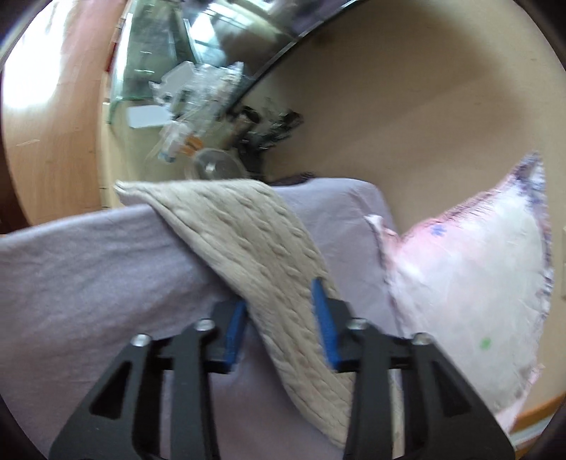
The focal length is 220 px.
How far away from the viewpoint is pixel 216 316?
0.272 ft

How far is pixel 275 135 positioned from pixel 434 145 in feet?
1.47

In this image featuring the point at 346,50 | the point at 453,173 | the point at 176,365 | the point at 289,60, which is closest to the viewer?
the point at 176,365

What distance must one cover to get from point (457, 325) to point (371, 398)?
11.27 inches

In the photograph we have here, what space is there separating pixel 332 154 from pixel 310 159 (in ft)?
0.23

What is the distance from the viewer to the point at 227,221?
10.7cm

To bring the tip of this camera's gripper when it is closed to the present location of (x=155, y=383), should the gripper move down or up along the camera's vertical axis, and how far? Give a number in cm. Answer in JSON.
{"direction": "down", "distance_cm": 1.7}

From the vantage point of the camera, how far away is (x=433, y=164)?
0.36m

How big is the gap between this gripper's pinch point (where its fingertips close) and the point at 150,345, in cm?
8.5

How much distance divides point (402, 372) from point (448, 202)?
0.44m

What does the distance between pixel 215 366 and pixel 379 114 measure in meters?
0.53

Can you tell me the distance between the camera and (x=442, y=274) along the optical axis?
23.8 cm

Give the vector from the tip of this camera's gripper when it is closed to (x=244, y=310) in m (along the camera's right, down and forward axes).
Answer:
(-0.017, 0.001, -0.036)

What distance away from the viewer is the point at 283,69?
528 millimetres

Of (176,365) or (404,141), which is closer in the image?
(176,365)

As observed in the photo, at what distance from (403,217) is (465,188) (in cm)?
16.4

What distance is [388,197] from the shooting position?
1.487ft

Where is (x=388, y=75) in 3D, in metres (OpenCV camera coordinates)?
(0.243, -0.355, 0.355)

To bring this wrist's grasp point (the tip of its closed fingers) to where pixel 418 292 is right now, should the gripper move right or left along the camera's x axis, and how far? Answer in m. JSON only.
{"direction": "right", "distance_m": 0.190}

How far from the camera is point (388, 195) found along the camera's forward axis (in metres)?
0.45

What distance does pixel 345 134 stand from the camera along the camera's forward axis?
482 millimetres

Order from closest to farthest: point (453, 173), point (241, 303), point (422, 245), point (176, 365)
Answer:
point (176, 365) < point (241, 303) < point (422, 245) < point (453, 173)

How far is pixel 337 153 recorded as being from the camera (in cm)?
51.0

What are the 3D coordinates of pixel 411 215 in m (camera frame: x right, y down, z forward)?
(0.290, -0.038, 0.424)

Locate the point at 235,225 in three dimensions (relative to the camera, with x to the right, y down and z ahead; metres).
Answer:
(-0.024, -0.003, 0.109)

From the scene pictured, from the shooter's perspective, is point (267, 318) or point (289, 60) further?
point (289, 60)

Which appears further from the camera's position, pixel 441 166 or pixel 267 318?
pixel 441 166
